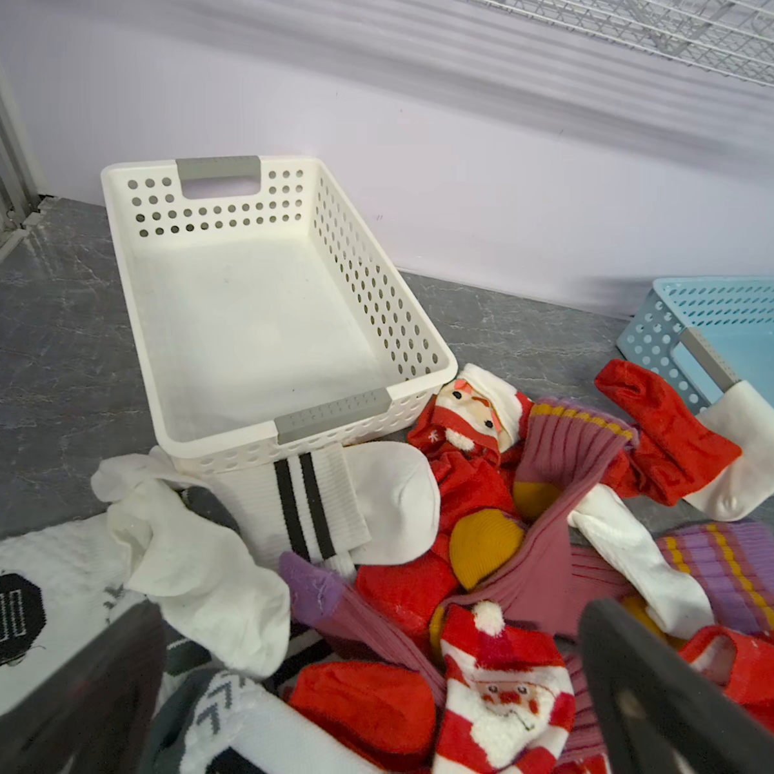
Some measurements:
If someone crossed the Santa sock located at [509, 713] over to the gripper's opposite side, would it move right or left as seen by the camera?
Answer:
left
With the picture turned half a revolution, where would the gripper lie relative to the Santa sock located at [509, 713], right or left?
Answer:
right
